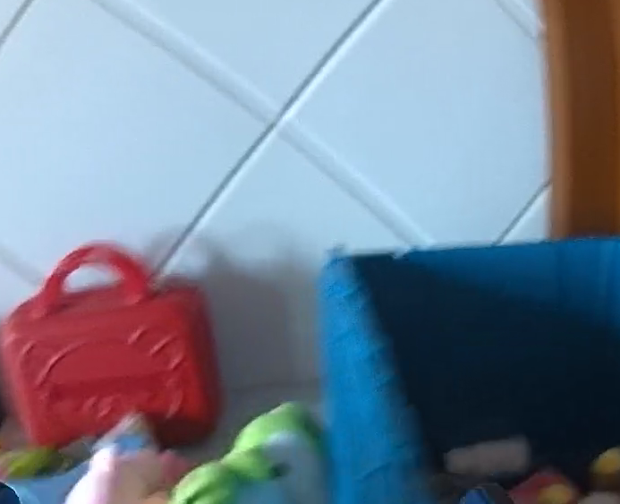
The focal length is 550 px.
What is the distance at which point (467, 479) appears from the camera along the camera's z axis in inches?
23.64

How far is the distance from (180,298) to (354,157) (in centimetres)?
35.1

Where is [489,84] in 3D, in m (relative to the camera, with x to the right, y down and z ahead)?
(0.301, -0.282, 0.857)

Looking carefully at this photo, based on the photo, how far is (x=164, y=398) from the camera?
714 millimetres

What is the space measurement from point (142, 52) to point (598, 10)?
2.326ft

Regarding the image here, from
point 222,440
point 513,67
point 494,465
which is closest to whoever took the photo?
point 494,465

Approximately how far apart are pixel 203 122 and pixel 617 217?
0.69 metres

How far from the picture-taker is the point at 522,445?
629mm

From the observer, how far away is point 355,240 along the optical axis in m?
0.89

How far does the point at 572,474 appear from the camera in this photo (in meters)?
0.61

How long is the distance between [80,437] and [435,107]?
0.74 m

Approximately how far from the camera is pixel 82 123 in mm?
772

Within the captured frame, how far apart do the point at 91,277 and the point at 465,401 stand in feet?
1.87

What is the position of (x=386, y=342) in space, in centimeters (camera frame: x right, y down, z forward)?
(9.0, 10.3, 63.0)

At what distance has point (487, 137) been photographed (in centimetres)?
88.1

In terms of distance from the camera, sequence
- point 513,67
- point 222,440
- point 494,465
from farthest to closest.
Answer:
point 513,67
point 222,440
point 494,465

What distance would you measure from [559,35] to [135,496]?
83.9 centimetres

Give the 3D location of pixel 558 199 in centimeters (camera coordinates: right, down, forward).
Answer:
(40.4, -9.5, 83.0)

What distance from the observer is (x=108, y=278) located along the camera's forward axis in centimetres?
80.6

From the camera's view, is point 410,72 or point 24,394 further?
point 410,72

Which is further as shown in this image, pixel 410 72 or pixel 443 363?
pixel 410 72

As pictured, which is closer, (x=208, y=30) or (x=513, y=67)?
(x=208, y=30)

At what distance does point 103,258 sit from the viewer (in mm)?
715
